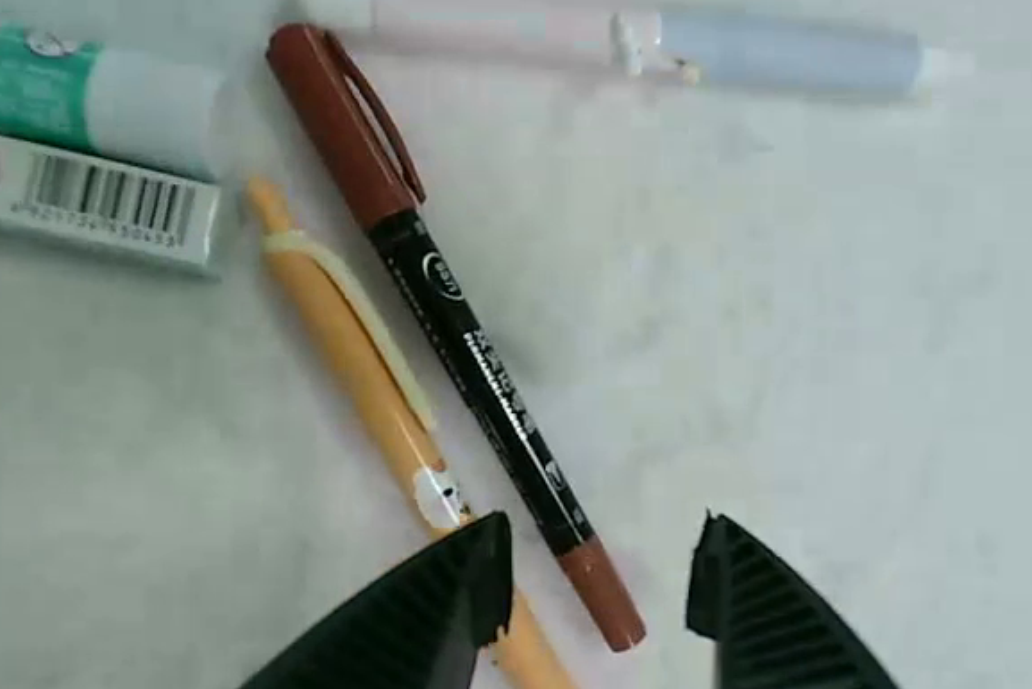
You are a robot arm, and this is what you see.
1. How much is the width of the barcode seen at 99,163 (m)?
0.011 meters
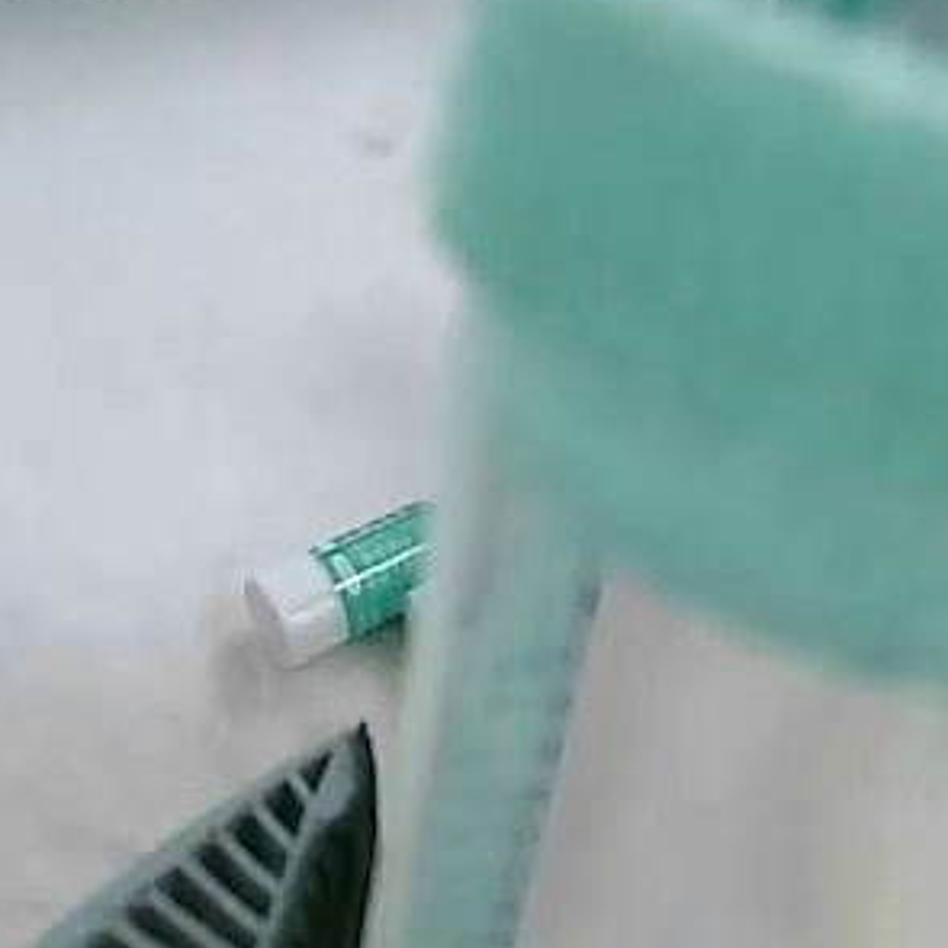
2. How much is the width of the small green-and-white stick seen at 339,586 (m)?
0.021 meters
